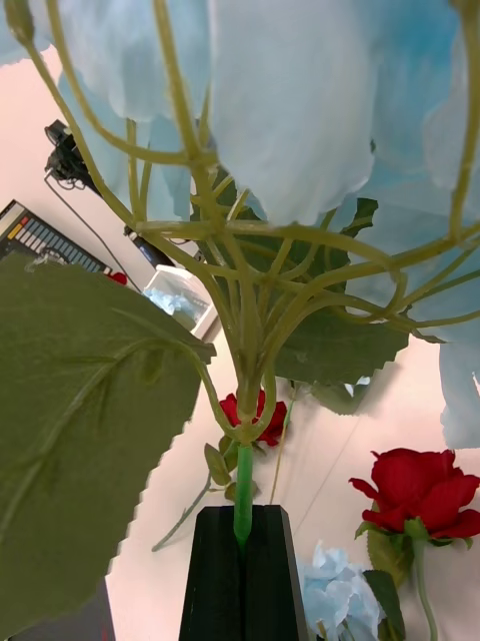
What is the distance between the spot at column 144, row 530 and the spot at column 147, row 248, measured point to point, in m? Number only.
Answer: 0.912
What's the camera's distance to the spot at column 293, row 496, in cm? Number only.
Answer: 44.0
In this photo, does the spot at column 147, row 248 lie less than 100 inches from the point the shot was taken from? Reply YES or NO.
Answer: YES
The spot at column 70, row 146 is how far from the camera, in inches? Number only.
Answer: 44.5
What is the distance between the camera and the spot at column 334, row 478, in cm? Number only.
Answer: 41.1
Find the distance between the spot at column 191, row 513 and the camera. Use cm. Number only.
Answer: 56.1
